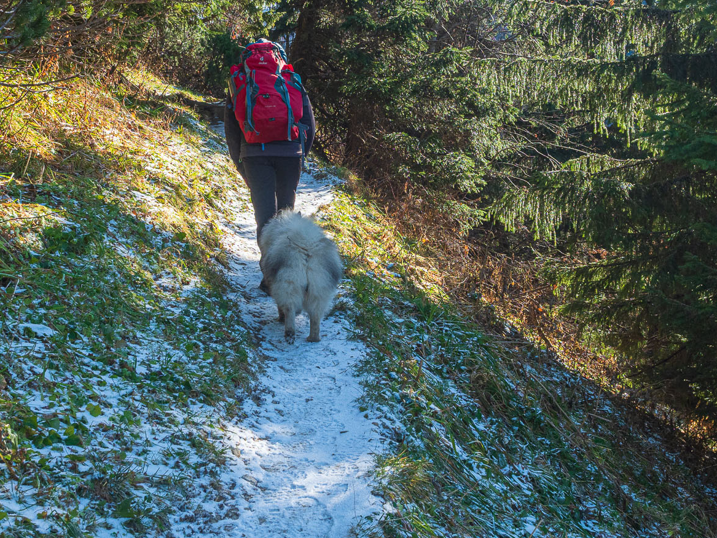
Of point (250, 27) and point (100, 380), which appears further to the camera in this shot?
point (250, 27)

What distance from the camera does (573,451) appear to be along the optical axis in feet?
22.9

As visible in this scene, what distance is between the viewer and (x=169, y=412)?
479cm

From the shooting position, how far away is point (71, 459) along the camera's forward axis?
394 cm

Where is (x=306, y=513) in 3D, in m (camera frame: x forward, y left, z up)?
(4.14, 0.33, -1.57)

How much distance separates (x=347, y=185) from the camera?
42.1 ft

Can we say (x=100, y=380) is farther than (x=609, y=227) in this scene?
No

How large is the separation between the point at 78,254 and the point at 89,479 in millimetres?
2726

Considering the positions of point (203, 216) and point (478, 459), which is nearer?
point (478, 459)

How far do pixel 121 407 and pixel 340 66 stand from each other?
970 centimetres

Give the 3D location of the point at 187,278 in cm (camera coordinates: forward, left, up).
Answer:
(699, 183, -11)

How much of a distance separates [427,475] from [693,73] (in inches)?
255

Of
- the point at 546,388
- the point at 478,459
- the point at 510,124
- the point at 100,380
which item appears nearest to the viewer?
the point at 100,380

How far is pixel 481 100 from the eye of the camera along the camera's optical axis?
12267 mm

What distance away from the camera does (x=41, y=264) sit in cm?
557

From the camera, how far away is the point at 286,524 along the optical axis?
13.2 feet

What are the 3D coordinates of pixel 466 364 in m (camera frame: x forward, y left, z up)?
(7.38, -1.27, -1.12)

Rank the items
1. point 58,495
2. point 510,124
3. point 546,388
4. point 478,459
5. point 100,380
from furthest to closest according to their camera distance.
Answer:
point 510,124, point 546,388, point 478,459, point 100,380, point 58,495

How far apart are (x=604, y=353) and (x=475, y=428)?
166 inches

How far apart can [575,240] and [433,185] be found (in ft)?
14.6

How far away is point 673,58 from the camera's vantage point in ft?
26.6

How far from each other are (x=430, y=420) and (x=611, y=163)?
4.92 m

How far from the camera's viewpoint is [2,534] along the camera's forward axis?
3.29 m
